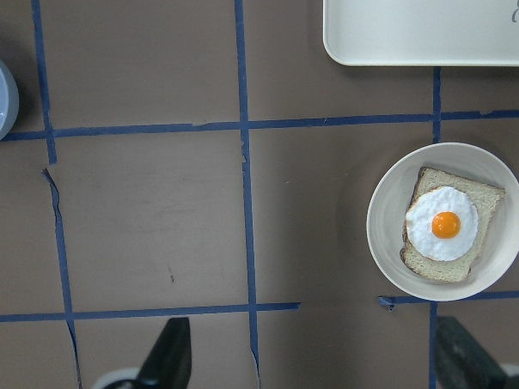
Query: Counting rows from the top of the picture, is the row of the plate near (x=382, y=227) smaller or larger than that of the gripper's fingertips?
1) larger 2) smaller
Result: 2
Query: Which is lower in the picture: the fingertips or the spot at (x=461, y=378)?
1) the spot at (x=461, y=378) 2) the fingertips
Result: 1
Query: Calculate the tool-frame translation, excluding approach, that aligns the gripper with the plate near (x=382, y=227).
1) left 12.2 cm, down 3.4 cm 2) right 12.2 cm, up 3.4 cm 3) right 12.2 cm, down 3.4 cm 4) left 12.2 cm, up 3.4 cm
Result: 3
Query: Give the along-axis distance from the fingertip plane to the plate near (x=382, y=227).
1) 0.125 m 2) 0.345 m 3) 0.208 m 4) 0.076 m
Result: 2
